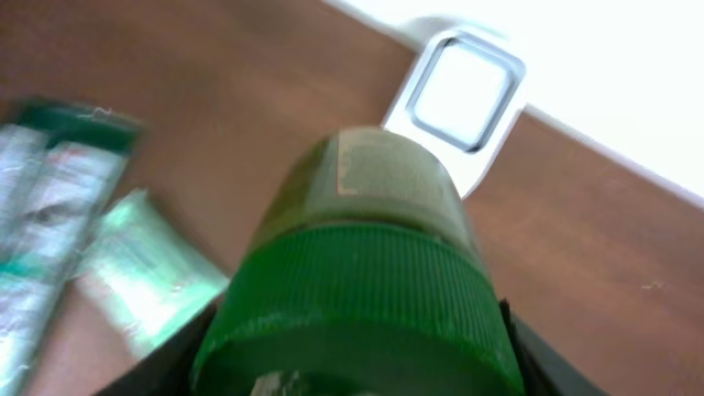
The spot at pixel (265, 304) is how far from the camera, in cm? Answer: 6.1 cm
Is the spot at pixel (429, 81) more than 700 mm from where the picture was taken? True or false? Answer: false
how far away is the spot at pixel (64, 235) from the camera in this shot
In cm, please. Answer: 33.1 cm
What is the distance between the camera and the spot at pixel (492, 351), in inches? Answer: 2.4 in
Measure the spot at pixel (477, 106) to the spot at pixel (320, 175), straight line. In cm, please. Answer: 24.0 cm
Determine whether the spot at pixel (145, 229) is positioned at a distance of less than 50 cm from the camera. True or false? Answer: true
